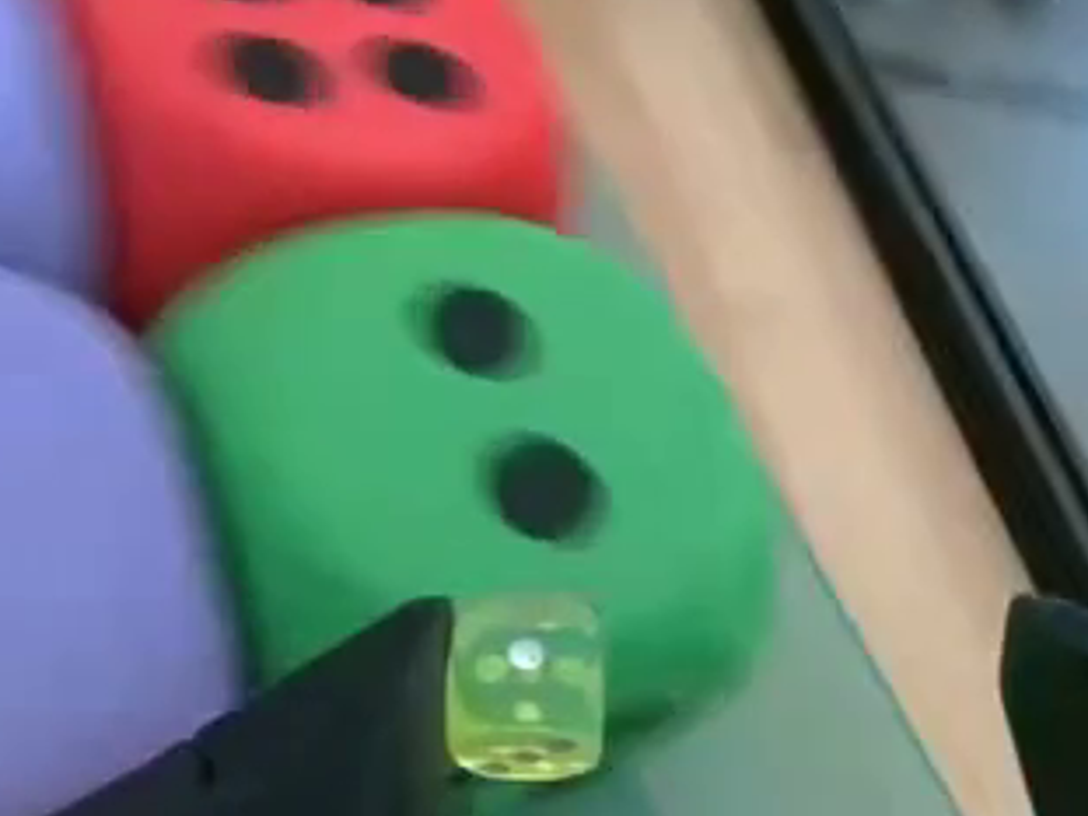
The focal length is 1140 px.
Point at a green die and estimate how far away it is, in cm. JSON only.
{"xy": [474, 481], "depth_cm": 14.3}
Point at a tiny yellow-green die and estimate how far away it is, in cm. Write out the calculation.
Pixel: (526, 684)
Opposite edges: (526, 593), (526, 782)
Size in the image = 782 - 593 = 189 px
Real size ~ 1.7 cm
Depth = focal length * real size / size in the image = 1140 * 1.7 / 189 = 10.3 cm
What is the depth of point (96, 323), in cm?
14.3
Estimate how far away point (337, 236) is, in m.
0.161
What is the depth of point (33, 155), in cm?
15.1
